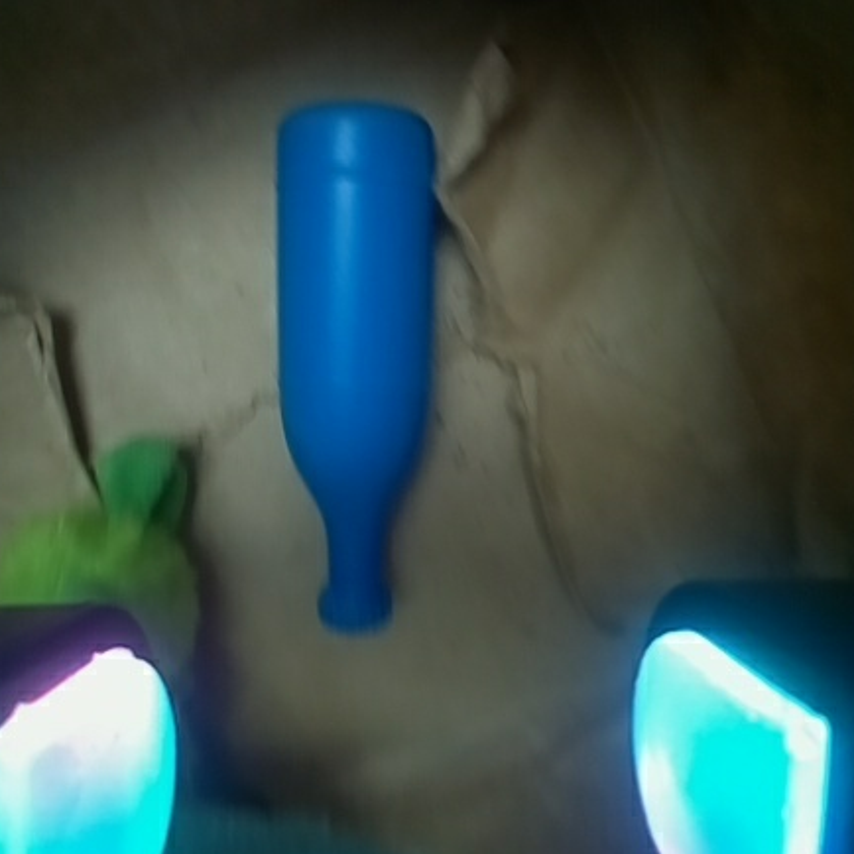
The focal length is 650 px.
Not the length, the width: how wide is the blue bottle in cm?
3cm
distance camera the blue bottle
Answer in cm.
13cm
Length of the blue bottle in cm?
11cm
